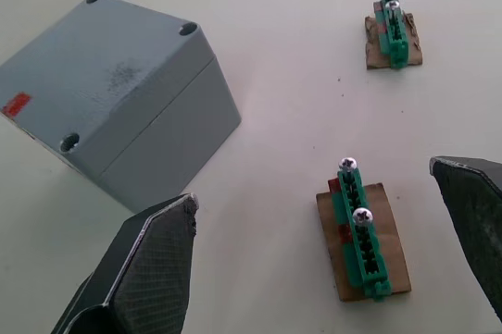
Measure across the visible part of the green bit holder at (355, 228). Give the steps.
Real span ≈ 4.5 cm
Edges: (340, 171), (374, 300)
Span in the image = √((374 - 340)² + (300 - 171)²) = 133 px
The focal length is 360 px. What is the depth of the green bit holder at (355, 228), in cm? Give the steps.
Depth = focal length × real span / span in the image = 360 × 4.5 / 133 = 12.2 cm
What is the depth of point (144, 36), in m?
0.132
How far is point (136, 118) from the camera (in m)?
0.125
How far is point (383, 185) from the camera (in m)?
0.143
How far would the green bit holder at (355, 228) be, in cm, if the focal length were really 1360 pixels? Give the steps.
Depth = focal length × real span / span in the image = 1360 × 4.5 / 133 = 46.0 cm
